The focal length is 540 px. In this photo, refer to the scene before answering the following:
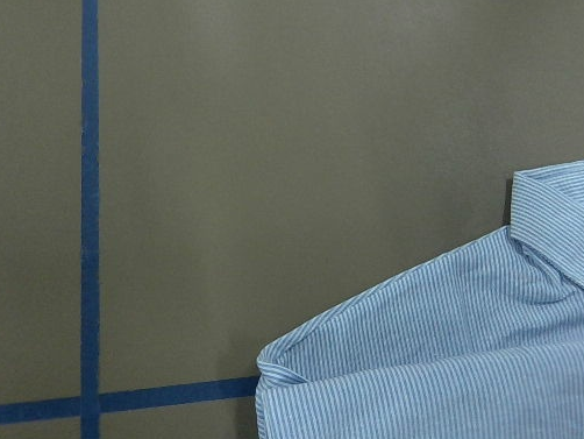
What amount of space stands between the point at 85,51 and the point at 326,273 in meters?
0.202

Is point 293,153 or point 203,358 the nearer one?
point 203,358

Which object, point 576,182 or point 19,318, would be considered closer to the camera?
point 19,318

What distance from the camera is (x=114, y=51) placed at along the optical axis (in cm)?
33.8

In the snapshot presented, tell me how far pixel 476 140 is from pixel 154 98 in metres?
0.202

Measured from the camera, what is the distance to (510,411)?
266 millimetres

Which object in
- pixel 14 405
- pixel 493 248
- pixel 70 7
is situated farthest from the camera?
pixel 70 7

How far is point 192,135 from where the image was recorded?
12.87 inches

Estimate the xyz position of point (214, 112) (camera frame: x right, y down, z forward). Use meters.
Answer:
(-0.047, -0.066, 0.331)

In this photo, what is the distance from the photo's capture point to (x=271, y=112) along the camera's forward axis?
0.334 metres

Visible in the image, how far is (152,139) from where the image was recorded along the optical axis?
32.5cm

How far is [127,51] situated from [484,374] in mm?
278

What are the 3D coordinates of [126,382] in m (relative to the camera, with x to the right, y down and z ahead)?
(-0.088, 0.086, 0.291)

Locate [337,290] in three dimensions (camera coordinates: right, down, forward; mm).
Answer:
(26, 40, 310)

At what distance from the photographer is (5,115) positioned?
32.4cm

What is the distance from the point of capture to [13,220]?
30.8 centimetres

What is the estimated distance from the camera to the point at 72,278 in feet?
0.992

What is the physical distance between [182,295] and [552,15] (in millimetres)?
305

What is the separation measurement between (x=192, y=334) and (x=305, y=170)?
115mm

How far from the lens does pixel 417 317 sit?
30.8 cm

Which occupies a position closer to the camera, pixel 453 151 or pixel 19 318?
pixel 19 318

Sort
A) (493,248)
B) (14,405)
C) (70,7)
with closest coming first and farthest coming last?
(14,405), (493,248), (70,7)

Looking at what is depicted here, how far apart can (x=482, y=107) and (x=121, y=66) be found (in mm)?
229
